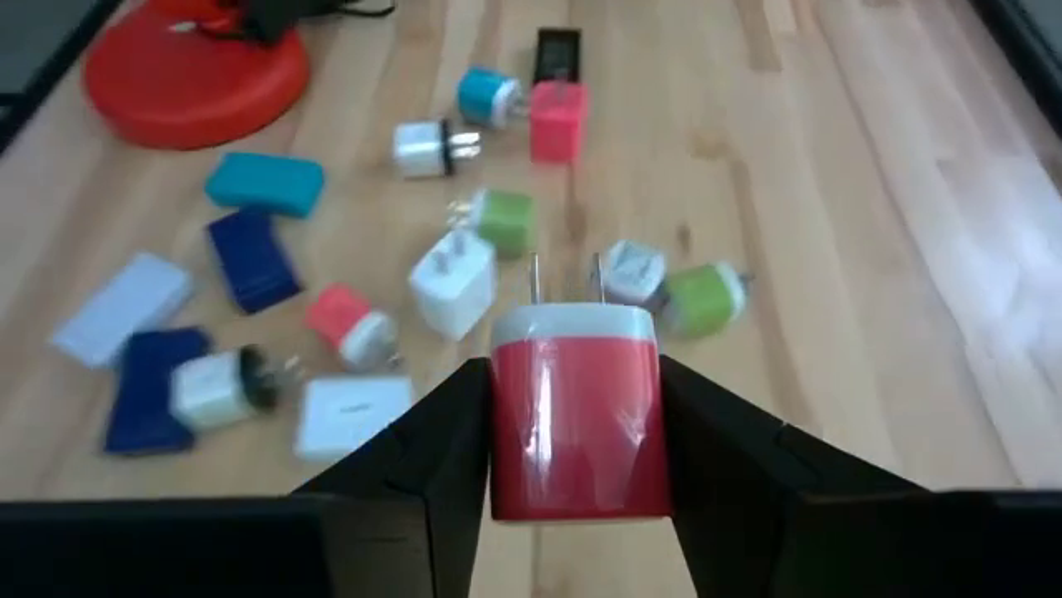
### Give me a length estimate for the red plug-shaped block at pixel (558, 102).
50 millimeters

### Estimate the red plug-shaped block at pixel (558, 102)'s real width, not how big it looks in the image.
33 millimeters

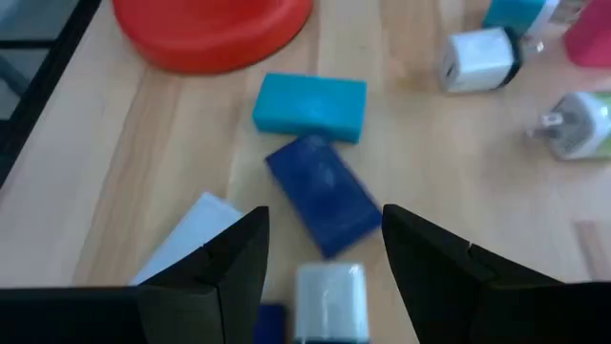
### Give me a length estimate for the dark blue block at pixel (338, 210).
60 millimeters

### Estimate the dark blue block at pixel (338, 210)'s real width, not how big it looks in the image.
32 millimeters

